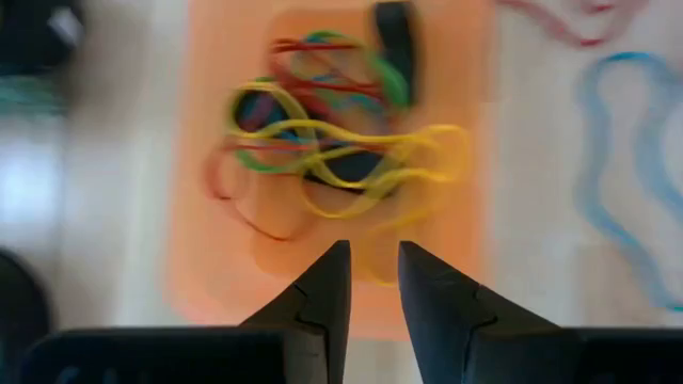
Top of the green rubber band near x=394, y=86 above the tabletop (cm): 1.6
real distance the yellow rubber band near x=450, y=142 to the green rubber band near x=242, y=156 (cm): 11.6
